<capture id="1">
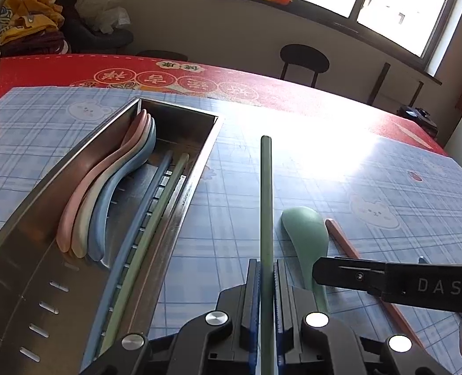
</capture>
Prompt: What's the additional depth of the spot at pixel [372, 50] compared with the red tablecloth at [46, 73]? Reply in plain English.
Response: Depth difference is 862 millimeters.

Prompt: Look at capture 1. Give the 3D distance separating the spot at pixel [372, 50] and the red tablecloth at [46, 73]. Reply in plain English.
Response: About 1515 millimeters.

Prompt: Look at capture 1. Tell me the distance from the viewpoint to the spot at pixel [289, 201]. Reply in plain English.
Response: About 246 millimeters.

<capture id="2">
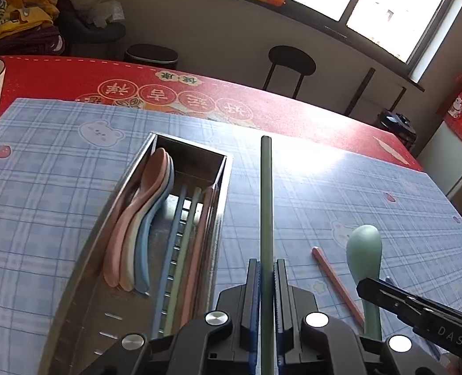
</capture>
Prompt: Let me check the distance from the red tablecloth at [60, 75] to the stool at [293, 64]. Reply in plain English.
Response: Straight line: 1093 millimeters.

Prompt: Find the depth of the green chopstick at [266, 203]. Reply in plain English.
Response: The depth is 132 millimeters.

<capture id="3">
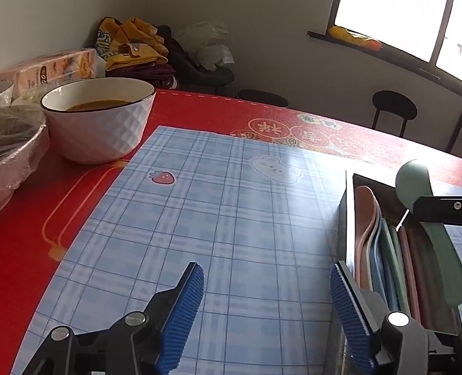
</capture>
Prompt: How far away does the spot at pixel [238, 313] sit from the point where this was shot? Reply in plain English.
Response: It's roughly 167 millimeters from the lens.

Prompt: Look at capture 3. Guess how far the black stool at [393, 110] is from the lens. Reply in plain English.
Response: 1124 millimeters or so.

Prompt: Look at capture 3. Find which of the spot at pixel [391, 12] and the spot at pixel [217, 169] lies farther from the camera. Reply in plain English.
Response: Probably the spot at pixel [391, 12].

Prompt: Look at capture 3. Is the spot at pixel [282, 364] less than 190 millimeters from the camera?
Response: Yes.

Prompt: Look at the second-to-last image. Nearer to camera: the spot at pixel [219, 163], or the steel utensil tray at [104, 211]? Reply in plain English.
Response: It's the steel utensil tray at [104, 211].

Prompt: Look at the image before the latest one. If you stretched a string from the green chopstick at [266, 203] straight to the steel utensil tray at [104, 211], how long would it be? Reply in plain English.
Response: Somewhere around 131 millimeters.

